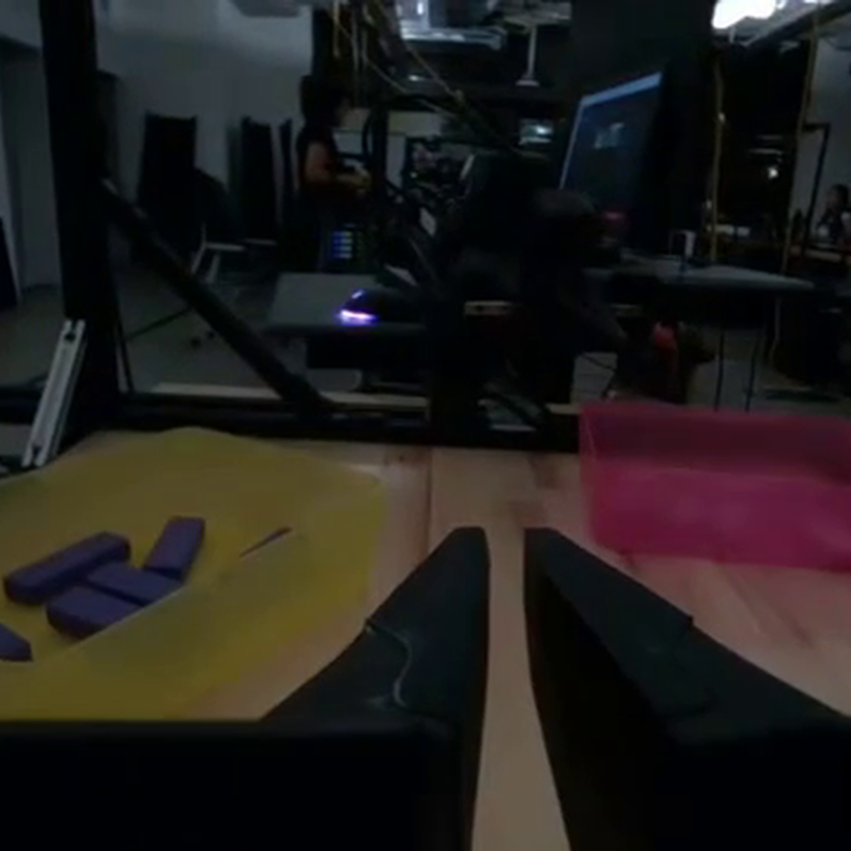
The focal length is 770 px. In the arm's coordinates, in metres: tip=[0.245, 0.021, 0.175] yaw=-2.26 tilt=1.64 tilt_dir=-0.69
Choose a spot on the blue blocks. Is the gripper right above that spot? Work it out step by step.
Blue blocks: pixel (76, 575)
Where the gripper would land: below the image
Gap right in the image ≈ -0.222 m
Gap up in the image ≈ 0.318 m
Image right, in the arm's axes = (cos(yaw), sin(yaw)) = (cos(-2.26), sin(-2.26)) = (-0.636, -0.772)
Image up, in the arm's axes = (-sin(yaw), cos(yaw)) = (0.772, -0.636)
Move = gap right · image right + gap up · image up = -0.222 · (-0.636, -0.772) + 0.318 · (0.772, -0.636) = (0.387, -0.031) m
Goal = tip + move = (0.245, 0.021) + (0.387, -0.031) = (0.632, -0.010) m
Distance to move = √(0.387² + (-0.031)²) = 0.388 m
Lined up (within 0.02 m)? 0.388 ≥ 0.02, so no
